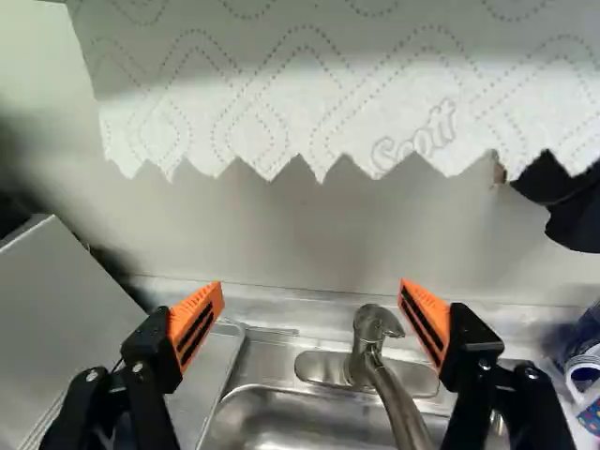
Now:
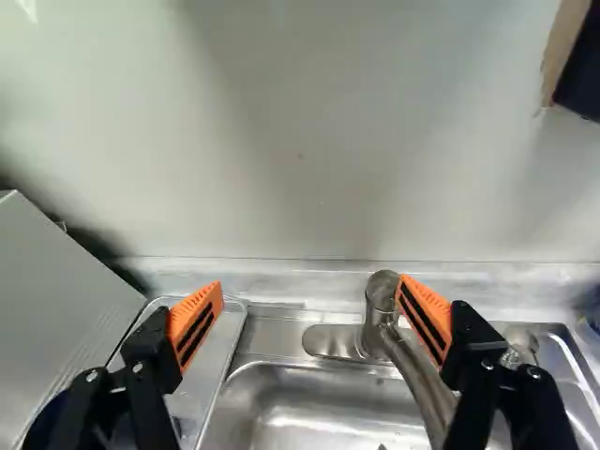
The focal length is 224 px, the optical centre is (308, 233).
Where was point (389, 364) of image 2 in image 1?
[373, 392]
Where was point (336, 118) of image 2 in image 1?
[335, 180]
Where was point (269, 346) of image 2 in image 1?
[263, 369]
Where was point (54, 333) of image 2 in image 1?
[66, 346]
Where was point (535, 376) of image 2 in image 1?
on the gripper
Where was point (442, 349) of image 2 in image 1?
on the gripper
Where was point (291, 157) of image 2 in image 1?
[296, 205]
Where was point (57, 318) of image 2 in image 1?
[71, 331]
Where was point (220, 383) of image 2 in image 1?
[216, 402]
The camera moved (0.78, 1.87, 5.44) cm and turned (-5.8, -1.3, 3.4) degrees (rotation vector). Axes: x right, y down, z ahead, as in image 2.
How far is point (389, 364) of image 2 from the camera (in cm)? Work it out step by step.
Match in image 1: (373, 392)
Lens distortion: small
Without the rotation = (373, 392) rotated by (5.8, 1.3, -3.4) degrees = (383, 357)
Disparity in y = 357 - 364 = -7 px, too small to triangulate
Estimated depth: about 35.7 cm
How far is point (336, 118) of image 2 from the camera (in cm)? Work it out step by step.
Match in image 1: (335, 180)
Lens distortion: small
Without the rotation = (335, 180) rotated by (5.8, 1.3, -3.4) degrees = (337, 153)
Disparity in y = 153 - 118 = 35 px
Pixels from centre = 153 - 233 = -80 px
Depth = (focal length * move down - pixels from centre * move ahead) / disparity = (224 * 1.87 - (-80) * 5.44) / 35 = (418.88 - (-435.2)) / 35 = 854.08 / 35 = 24.4 cm
